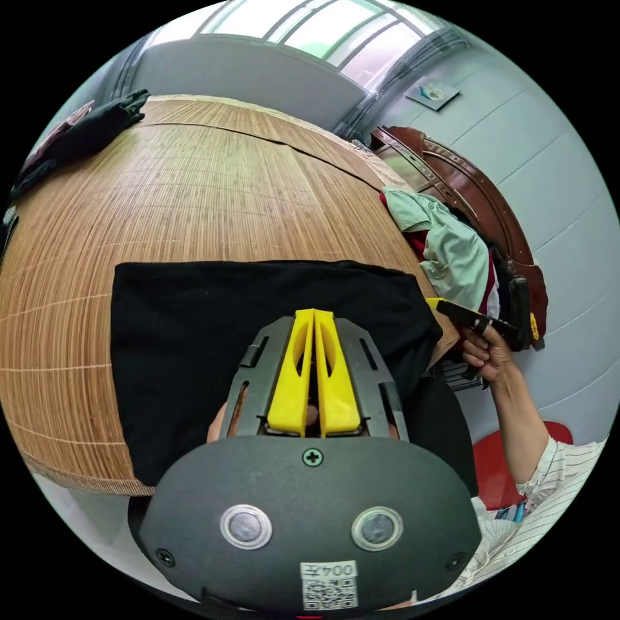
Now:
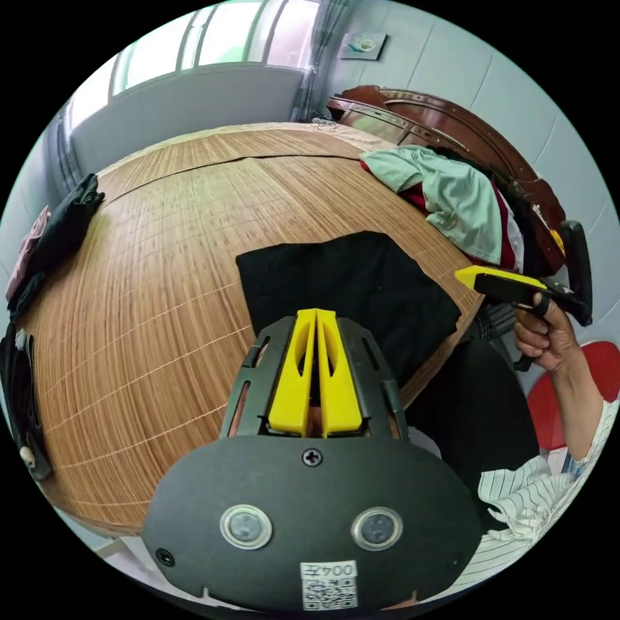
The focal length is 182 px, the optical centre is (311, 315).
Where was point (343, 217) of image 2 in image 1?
[352, 232]
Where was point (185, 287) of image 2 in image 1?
[189, 226]
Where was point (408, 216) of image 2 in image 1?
[405, 255]
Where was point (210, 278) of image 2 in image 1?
[216, 229]
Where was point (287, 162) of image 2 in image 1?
[318, 165]
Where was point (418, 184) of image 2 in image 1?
[424, 231]
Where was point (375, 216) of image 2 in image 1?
[379, 242]
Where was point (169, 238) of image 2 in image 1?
[190, 178]
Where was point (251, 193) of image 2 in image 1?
[279, 175]
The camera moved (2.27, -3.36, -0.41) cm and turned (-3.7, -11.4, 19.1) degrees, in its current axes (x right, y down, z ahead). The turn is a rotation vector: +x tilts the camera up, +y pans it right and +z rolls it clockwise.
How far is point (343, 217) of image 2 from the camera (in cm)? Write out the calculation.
Match in image 1: (352, 232)
Lens distortion: too large to triangulate
Depth ≈ 32.6 cm
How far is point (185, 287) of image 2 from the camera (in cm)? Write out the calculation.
Match in image 1: (189, 226)
Lens distortion: too large to triangulate
Depth ≈ 19.7 cm
